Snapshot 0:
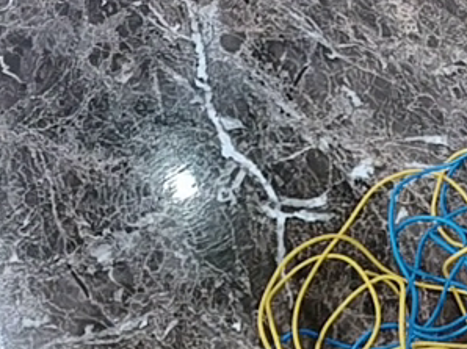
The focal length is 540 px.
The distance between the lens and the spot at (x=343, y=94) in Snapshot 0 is 291 millimeters.
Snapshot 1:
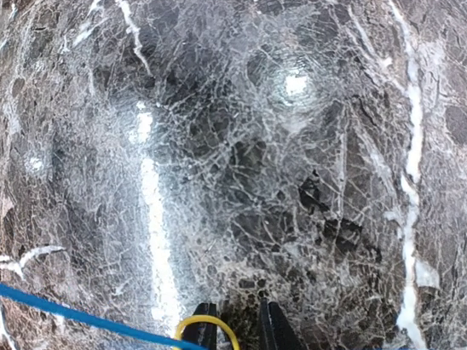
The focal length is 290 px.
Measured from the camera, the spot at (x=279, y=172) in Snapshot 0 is 273 millimeters away.
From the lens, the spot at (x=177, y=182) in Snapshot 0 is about 277 millimeters away.
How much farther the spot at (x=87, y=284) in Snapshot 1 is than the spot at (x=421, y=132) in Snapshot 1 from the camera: 27 millimeters.
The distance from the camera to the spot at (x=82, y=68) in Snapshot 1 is 144 millimeters.
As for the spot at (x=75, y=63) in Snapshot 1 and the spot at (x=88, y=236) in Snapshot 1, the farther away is the spot at (x=75, y=63) in Snapshot 1.
